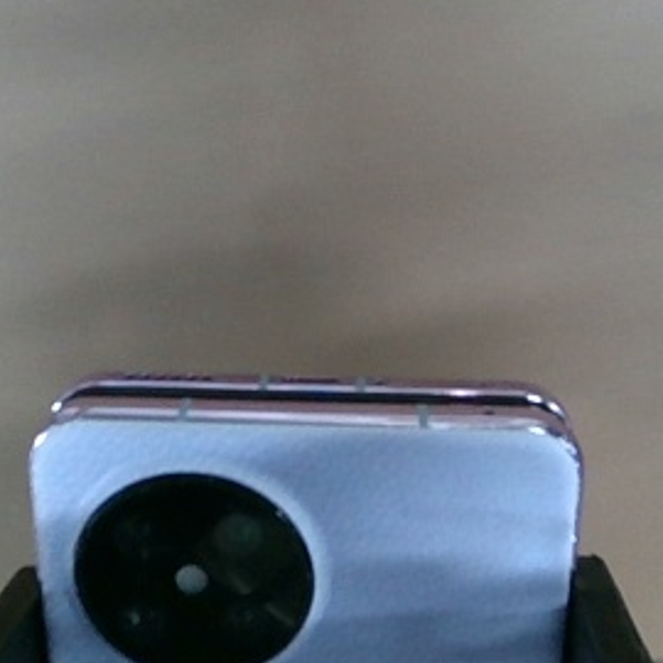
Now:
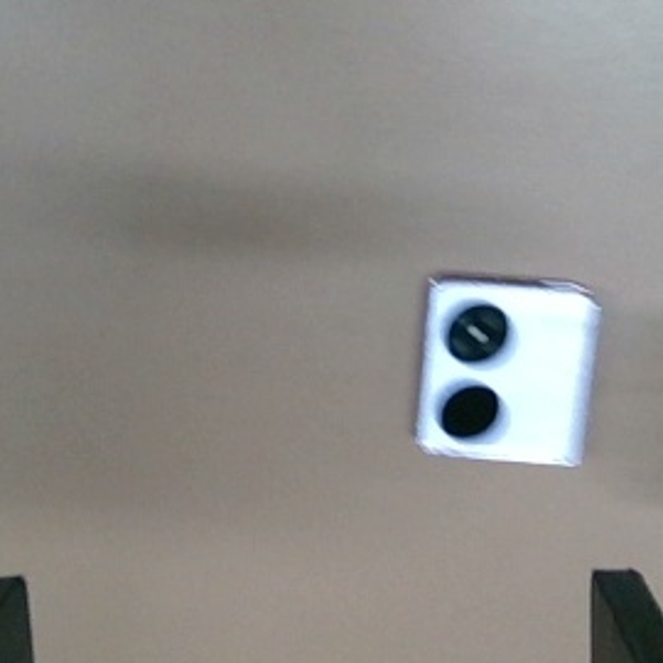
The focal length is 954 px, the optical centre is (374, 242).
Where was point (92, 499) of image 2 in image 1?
out of view
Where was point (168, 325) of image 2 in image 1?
hidden
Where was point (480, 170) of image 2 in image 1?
[548, 87]
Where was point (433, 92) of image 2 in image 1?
out of view
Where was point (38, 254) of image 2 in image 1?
out of view
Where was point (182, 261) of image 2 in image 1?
hidden
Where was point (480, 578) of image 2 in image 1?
out of view
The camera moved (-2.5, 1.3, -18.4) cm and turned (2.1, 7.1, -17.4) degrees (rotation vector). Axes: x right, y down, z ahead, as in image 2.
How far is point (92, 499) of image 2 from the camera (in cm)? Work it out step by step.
Same point in image 1: out of view, so can't triangulate
Depth by eye ~ 47.8 cm
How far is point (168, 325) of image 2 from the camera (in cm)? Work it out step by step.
Same point in image 1: hidden, so can't triangulate
Depth by eye ~ 45.1 cm
